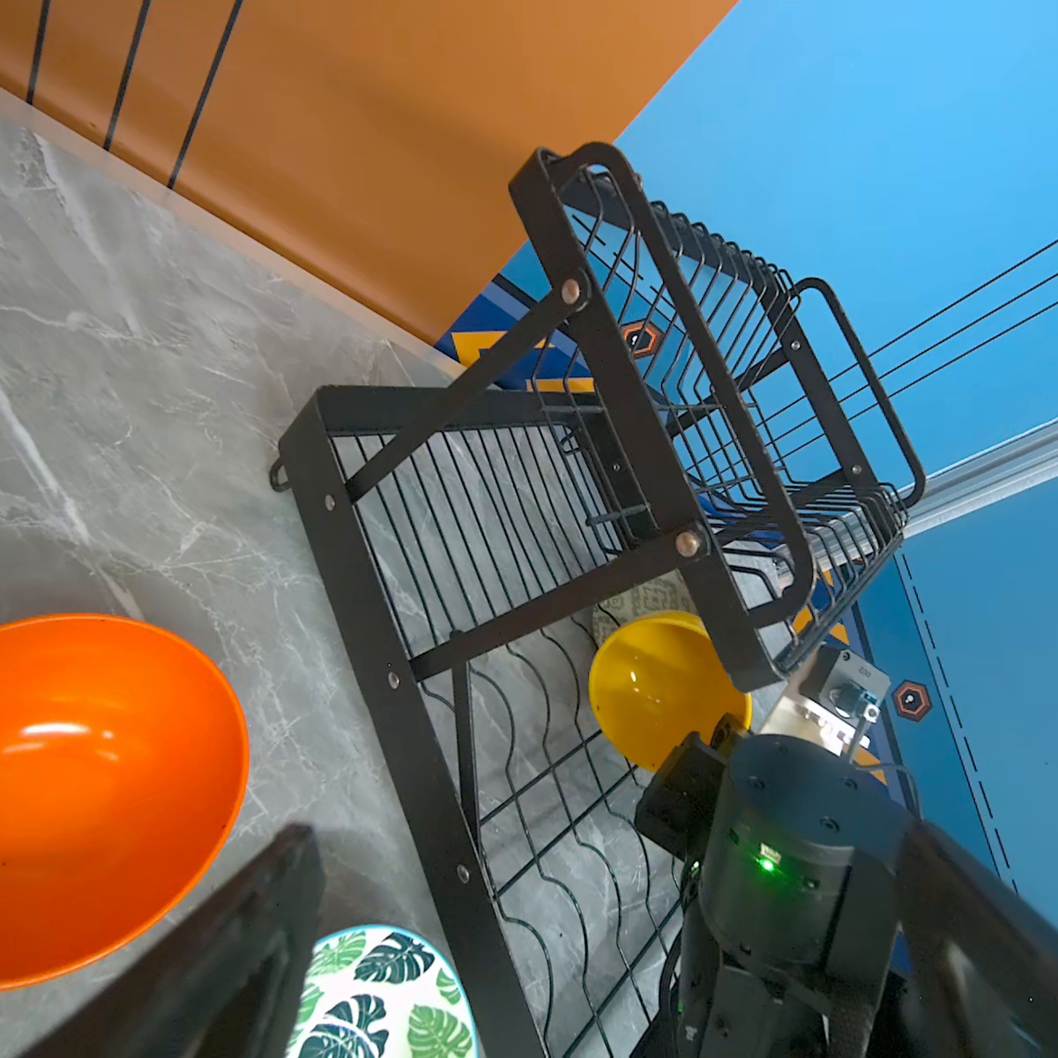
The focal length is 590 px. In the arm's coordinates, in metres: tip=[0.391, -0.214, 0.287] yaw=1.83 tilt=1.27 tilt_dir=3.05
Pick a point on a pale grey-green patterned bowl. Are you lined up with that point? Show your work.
Pale grey-green patterned bowl: at (384, 1004)
Where the gripper would land if lowered straight down: (133, 942)
Error right in the image ≈ 0.105 m
Error up in the image ≈ -0.019 m
Image right, in the arm's axes = (cos(yaw), sin(yaw)) = (cos(1.83), sin(1.83)) = (-0.256, 0.967)
Image up, in the arm's axes = (-sin(yaw), cos(yaw)) = (-0.967, -0.256)
Move = error right * image right + error up * image up = 0.105 * (-0.256, 0.967) + (-0.019) * (-0.967, -0.256) = (-0.009, 0.106) m
New position = tip + move = (0.391, -0.214) + (-0.009, 0.106) = (0.382, -0.108) m
Distance to move = sqrt((-0.009)^2 + 0.106^2) = 0.106 m
Lined up (within 0.02 m)? 0.106 >= 0.02, so no
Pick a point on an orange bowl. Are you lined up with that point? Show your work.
Orange bowl: at (26, 795)
Where the gripper would land if lowered straight down: (133, 942)
Error right in the image ≈ -0.056 m
Error up in the image ≈ 0.043 m
Image right, in the arm's axes = (cos(yaw), sin(yaw)) = (cos(1.83), sin(1.83)) = (-0.256, 0.967)
Image up, in the arm's axes = (-sin(yaw), cos(yaw)) = (-0.967, -0.256)
Move = error right * image right + error up * image up = -0.056 * (-0.256, 0.967) + 0.043 * (-0.967, -0.256) = (-0.027, -0.065) m
New position = tip + move = (0.391, -0.214) + (-0.027, -0.065) = (0.364, -0.279) m
Distance to move = sqrt((-0.027)^2 + (-0.065)^2) = 0.070 m
Lined up (within 0.02 m)? 0.070 >= 0.02, so no
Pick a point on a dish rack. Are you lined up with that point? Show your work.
Dish rack: at (490, 509)
Where the gripper would land if lowered straight down: (133, 942)
Error right in the image ≈ 0.130 m
Error up in the image ≈ 0.278 m
Image right, in the arm's axes = (cos(yaw), sin(yaw)) = (cos(1.83), sin(1.83)) = (-0.256, 0.967)
Image up, in the arm's axes = (-sin(yaw), cos(yaw)) = (-0.967, -0.256)
Move = error right * image right + error up * image up = 0.130 * (-0.256, 0.967) + 0.278 * (-0.967, -0.256) = (-0.302, 0.055) m
New position = tip + move = (0.391, -0.214) + (-0.302, 0.055) = (0.089, -0.159) m
Distance to move = sqrt((-0.302)^2 + 0.055^2) = 0.307 m
Lined up (within 0.02 m)? 0.307 >= 0.02, so no
